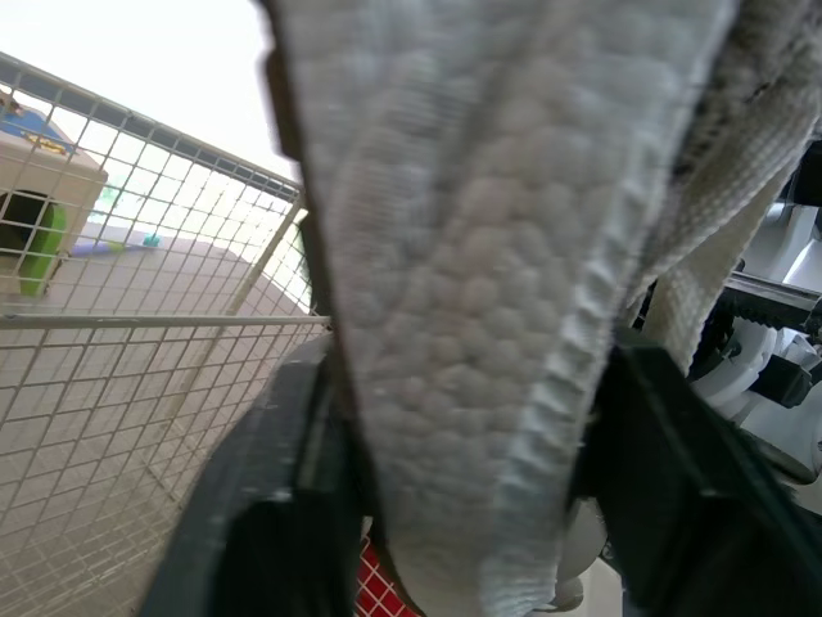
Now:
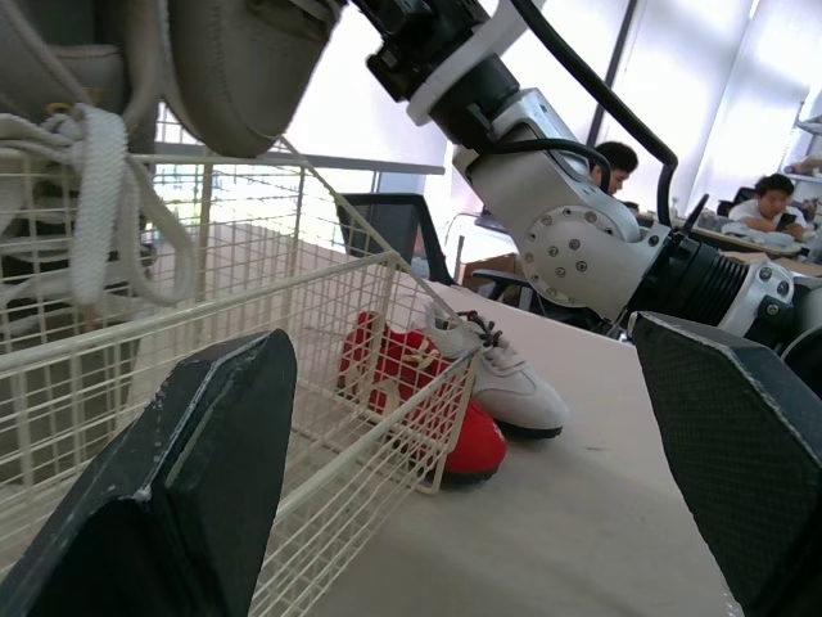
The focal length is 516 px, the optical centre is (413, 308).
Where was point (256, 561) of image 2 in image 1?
on the gripper
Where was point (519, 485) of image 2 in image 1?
out of view
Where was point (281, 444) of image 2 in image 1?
on the gripper
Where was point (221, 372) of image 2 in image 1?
on the gripper
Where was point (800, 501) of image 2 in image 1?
on the gripper
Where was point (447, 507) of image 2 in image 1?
out of view
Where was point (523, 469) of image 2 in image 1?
out of view
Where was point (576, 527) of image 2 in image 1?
out of view
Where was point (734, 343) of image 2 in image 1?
on the gripper
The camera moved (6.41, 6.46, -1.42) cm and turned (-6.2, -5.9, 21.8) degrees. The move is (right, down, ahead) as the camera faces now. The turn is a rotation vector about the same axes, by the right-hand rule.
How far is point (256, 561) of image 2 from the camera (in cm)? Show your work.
In image 1: it moves with the camera, so can't triangulate
Estimated depth: about 7.3 cm
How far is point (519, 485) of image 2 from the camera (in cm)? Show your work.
In image 1: out of view, so can't triangulate
Estimated depth: about 36.3 cm
